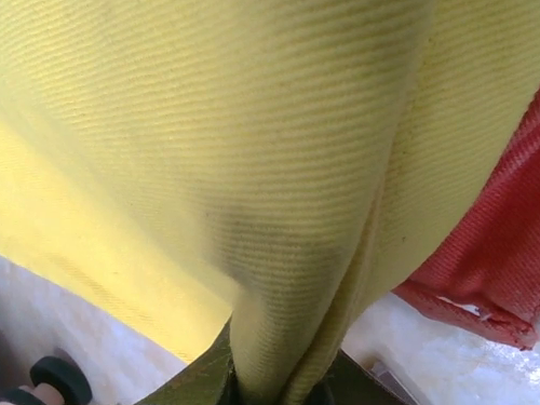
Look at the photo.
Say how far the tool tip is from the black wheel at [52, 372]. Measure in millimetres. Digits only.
295

